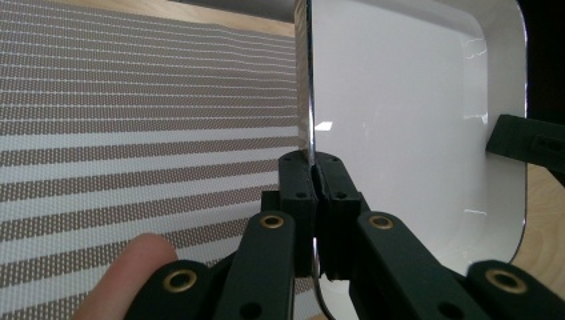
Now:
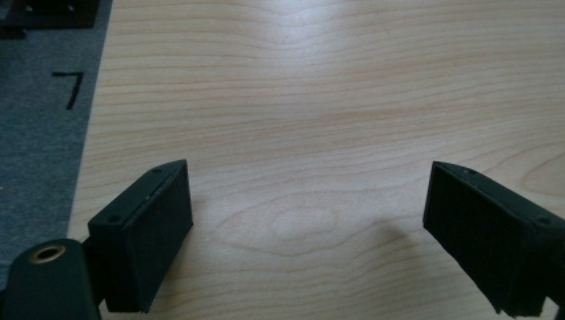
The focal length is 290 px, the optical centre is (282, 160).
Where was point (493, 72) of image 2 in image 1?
out of view
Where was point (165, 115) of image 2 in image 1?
out of view
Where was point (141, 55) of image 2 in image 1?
out of view
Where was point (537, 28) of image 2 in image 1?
out of view
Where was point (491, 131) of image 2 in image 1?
out of view
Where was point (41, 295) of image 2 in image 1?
on the gripper
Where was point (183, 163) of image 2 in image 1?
on the gripper
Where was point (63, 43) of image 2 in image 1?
out of view
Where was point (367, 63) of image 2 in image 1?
out of view
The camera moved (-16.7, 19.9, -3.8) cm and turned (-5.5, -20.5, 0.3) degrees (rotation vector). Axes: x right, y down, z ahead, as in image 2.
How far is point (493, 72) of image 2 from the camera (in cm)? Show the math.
Match in image 1: out of view, so can't triangulate
Depth by eye ≈ 15.4 cm
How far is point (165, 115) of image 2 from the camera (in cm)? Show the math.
Match in image 1: out of view, so can't triangulate
Depth by eye ≈ 12.2 cm
